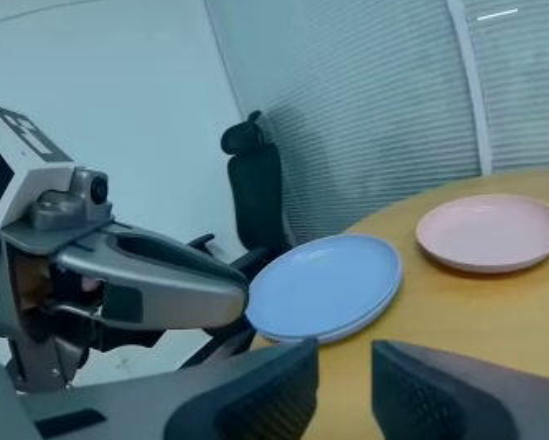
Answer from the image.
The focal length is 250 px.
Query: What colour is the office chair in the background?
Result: Black or very dark
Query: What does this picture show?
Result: Robot grippers are near a wooden table with a blue plate and a pink plate on it, with an office chair and window blinds behind.
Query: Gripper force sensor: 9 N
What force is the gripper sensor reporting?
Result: The gripper force sensor reads 9 N.
Query: Which object lies further away from the lens, the surface at x=525, y=94 or the pink plate near x=490, y=231?
Result: The surface at x=525, y=94
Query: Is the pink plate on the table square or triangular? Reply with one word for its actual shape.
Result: Round
